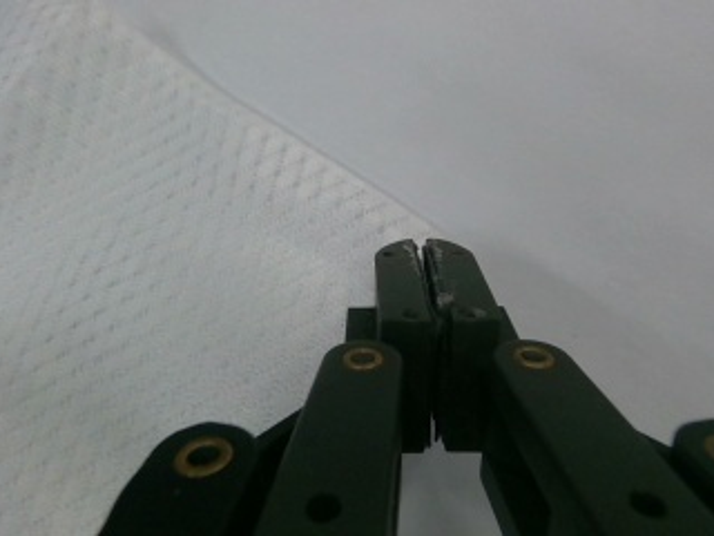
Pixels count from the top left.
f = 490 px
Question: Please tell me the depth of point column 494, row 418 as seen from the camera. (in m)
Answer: 0.073 m from the camera.

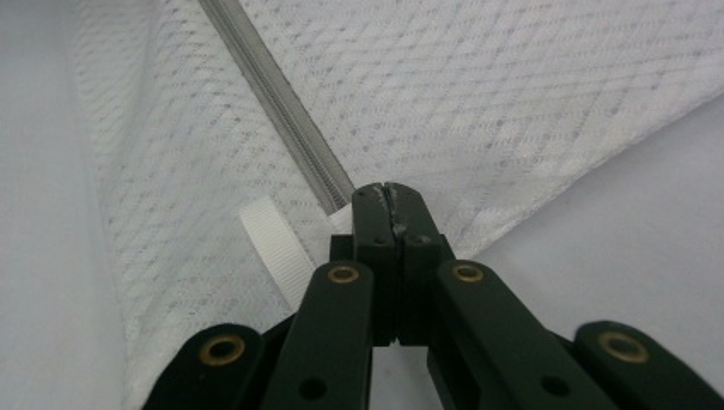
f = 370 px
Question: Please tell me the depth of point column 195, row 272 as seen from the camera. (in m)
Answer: 0.099 m from the camera.

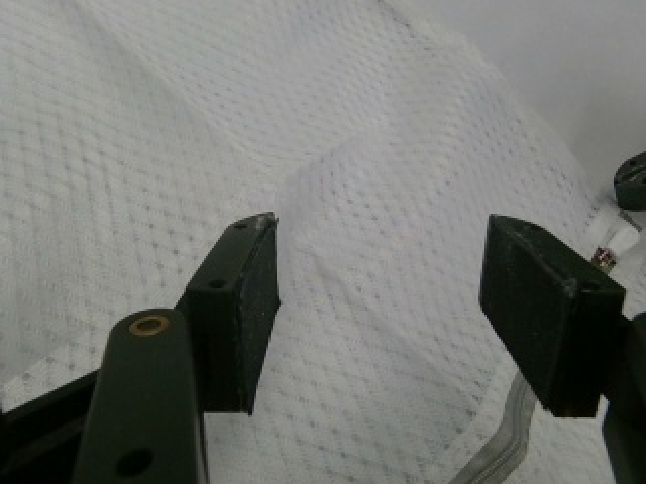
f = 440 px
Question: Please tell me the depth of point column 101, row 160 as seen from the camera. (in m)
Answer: 0.159 m from the camera.

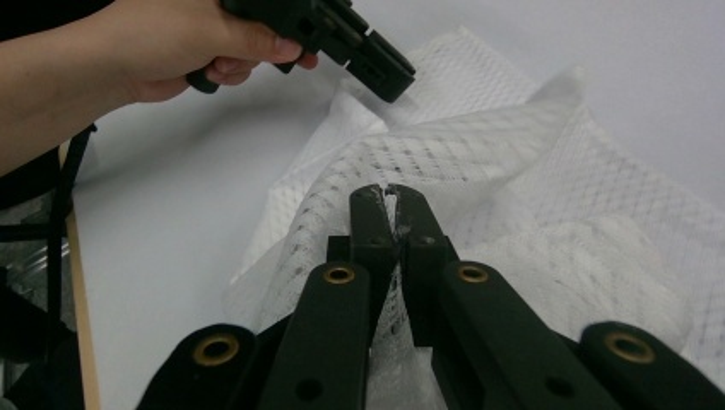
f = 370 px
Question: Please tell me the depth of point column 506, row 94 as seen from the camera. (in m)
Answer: 0.259 m from the camera.

